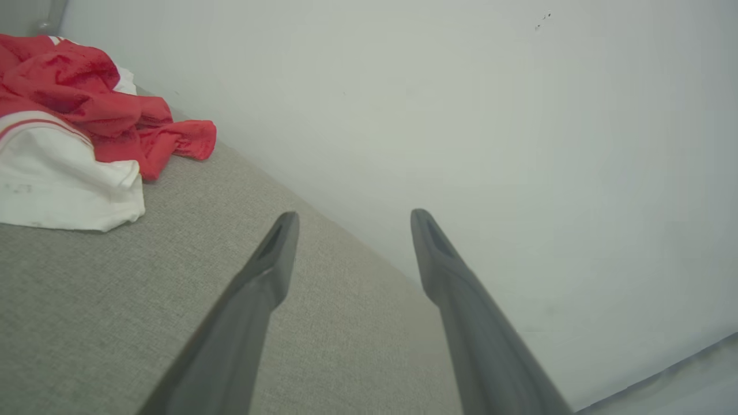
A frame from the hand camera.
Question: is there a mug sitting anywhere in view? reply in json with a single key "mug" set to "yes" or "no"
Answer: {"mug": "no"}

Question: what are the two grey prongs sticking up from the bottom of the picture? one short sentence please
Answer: they're the fingers of the gripper.

Question: Which sits in front relative to the camera, the surface at (x=177, y=139) or the surface at (x=252, y=132)?
Answer: the surface at (x=177, y=139)

Question: Work out how far the spot at (x=86, y=132) is from the camera's viewpoint.
Answer: 24.3 centimetres

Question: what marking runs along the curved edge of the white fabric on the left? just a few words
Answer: a thin red stripe

